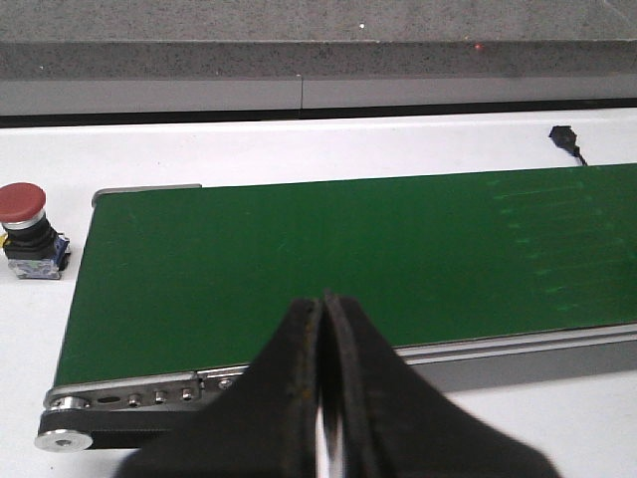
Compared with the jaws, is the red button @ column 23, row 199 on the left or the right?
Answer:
left
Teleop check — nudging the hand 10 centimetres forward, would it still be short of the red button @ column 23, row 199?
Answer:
yes
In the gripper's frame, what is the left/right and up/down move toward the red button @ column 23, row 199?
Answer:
left 20.7 centimetres; down 3.9 centimetres
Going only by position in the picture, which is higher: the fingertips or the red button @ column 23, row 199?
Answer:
the red button @ column 23, row 199
